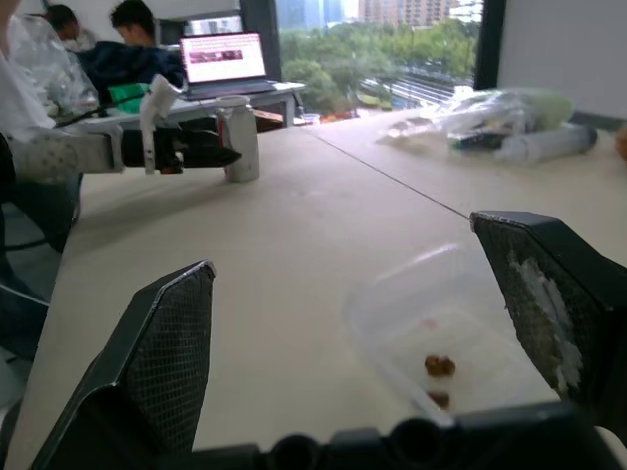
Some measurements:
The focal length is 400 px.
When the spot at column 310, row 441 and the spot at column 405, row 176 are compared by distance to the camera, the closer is the spot at column 310, row 441.
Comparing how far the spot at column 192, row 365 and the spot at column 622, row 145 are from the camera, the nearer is the spot at column 192, row 365.
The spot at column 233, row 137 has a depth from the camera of 48.8cm.
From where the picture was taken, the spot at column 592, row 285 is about 6.2cm away.
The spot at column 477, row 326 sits 25.1cm from the camera.
